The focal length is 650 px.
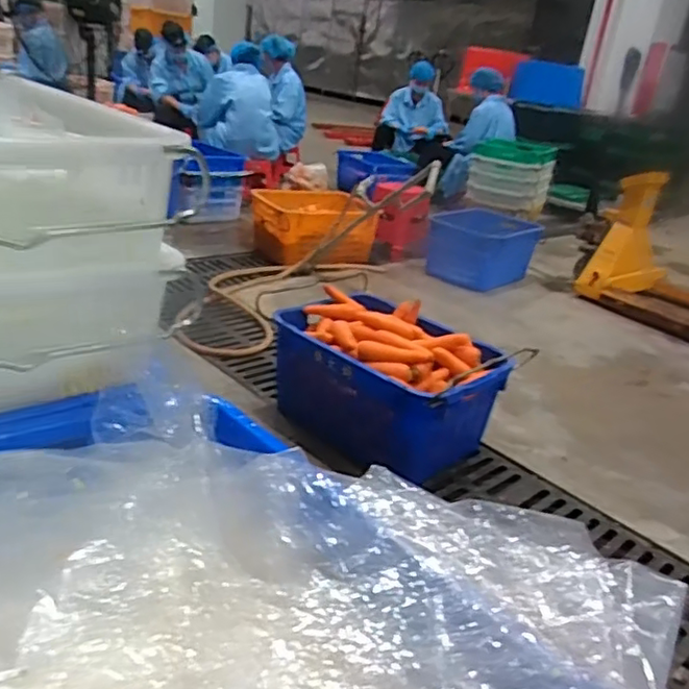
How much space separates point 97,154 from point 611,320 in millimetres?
2430

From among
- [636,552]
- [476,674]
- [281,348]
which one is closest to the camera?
[476,674]

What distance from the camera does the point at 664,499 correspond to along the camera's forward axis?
5.608 feet

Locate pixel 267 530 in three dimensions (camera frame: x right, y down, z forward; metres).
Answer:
(-0.069, 0.166, 0.585)

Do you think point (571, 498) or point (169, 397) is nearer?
point (169, 397)

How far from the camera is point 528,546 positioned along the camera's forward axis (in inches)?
22.74

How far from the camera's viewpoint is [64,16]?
8.083 feet

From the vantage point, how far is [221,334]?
222.4 centimetres

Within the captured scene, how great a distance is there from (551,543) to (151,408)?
403 millimetres

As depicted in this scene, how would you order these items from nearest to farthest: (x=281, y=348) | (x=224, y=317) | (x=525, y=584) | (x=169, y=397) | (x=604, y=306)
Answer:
(x=525, y=584) < (x=169, y=397) < (x=281, y=348) < (x=224, y=317) < (x=604, y=306)

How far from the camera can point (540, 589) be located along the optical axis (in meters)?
0.541

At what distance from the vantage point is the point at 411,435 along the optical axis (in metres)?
1.505

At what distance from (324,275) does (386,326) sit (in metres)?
1.131

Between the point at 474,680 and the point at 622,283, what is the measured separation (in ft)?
8.096

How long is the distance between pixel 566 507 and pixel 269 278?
1516mm

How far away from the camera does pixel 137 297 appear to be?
0.779 m

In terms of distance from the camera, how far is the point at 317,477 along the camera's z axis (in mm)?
622

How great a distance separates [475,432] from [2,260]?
4.249 ft

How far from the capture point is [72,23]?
8.152 feet

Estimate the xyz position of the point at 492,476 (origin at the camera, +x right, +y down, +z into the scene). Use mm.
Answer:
(379, 339, 1674)

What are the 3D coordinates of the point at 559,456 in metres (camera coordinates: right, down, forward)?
(0.572, 0.297, 1.745)

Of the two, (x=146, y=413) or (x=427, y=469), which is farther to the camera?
(x=427, y=469)

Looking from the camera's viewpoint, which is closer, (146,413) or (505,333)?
(146,413)
